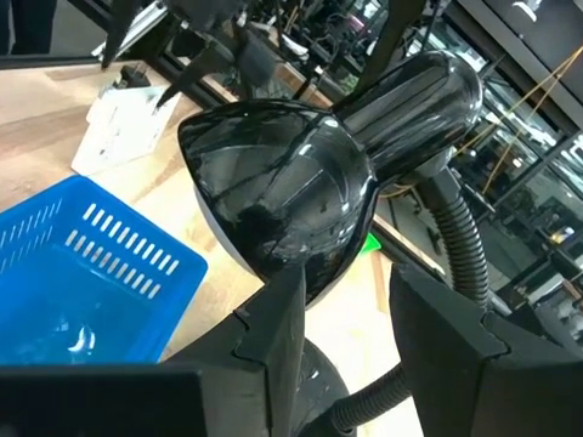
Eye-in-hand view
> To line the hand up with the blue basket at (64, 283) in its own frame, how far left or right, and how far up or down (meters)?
0.186 to the left, then 0.084 down
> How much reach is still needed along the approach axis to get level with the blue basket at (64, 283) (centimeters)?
14.1
